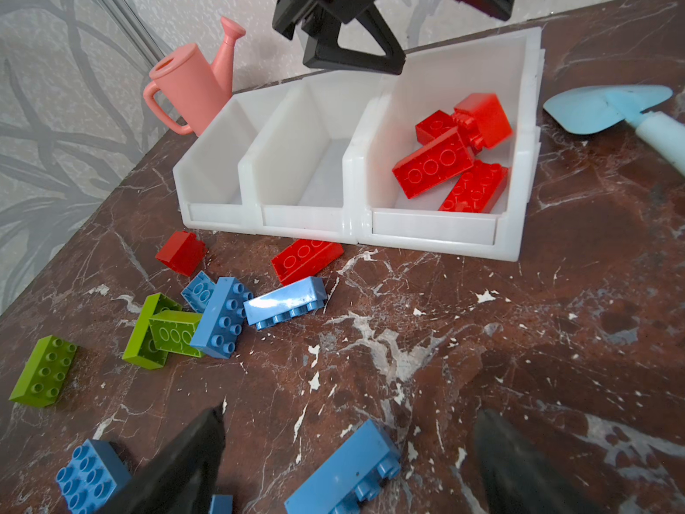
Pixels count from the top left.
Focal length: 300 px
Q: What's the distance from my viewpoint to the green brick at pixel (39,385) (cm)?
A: 31.2 centimeters.
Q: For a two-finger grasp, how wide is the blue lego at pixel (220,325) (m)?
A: 0.035 meters.
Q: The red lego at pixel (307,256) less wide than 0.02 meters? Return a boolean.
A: False
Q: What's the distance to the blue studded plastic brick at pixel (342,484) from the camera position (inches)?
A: 6.3 inches.
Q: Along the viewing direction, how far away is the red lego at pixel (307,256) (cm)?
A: 27.6 centimeters.
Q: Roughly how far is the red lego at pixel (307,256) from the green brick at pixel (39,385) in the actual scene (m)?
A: 0.318 meters.
